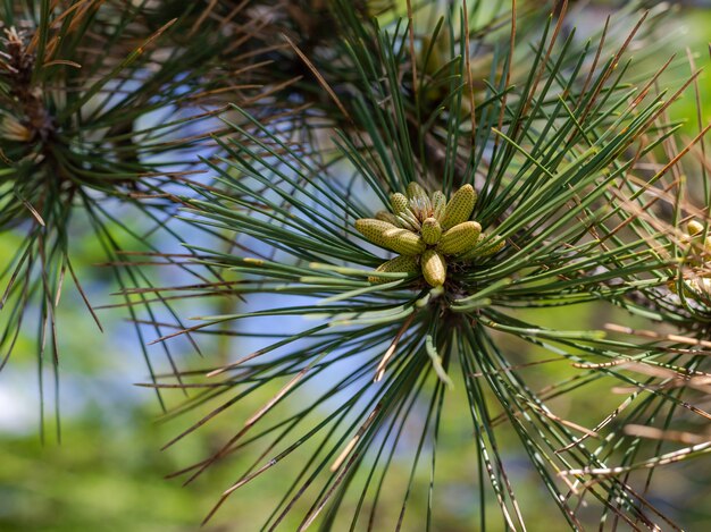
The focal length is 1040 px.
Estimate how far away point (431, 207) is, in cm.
37.3
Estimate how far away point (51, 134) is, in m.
0.444
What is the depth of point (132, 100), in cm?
46.2
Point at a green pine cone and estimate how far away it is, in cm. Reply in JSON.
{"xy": [396, 267], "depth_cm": 36.3}
